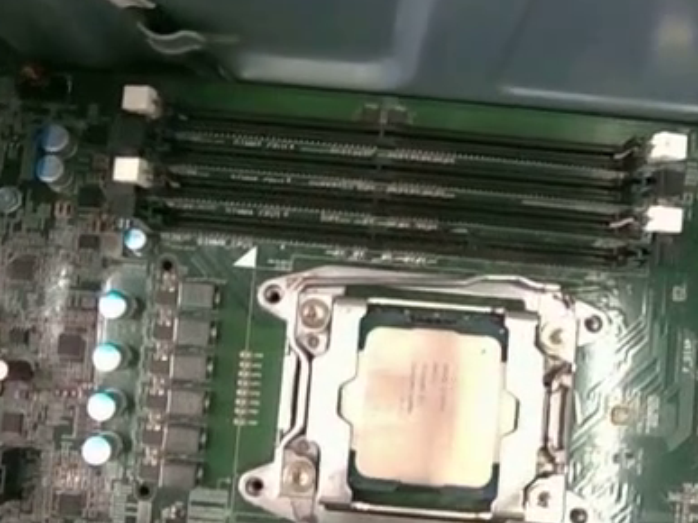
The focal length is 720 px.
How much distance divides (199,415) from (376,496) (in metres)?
0.055

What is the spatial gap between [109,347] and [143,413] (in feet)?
0.073

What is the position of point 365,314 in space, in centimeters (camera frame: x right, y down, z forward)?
(0.5, 1.5, 20.4)

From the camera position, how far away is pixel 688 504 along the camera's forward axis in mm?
204

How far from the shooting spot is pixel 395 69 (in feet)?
0.685

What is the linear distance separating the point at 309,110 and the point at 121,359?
91 millimetres

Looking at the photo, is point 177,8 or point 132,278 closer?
point 177,8

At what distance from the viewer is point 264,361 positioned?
0.679ft

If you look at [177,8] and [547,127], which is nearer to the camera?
[177,8]

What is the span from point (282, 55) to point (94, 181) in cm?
6.7

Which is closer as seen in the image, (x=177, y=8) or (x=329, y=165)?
(x=177, y=8)

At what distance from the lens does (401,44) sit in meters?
0.194

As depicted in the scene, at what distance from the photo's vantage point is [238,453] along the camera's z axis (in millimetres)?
203

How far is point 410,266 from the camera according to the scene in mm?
211

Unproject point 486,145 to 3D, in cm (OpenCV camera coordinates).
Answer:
(4.0, -3.4, 21.3)

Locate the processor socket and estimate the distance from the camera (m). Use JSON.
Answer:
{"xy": [422, 408], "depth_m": 0.198}

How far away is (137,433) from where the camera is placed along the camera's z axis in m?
0.203

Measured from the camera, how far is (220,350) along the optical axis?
208 mm
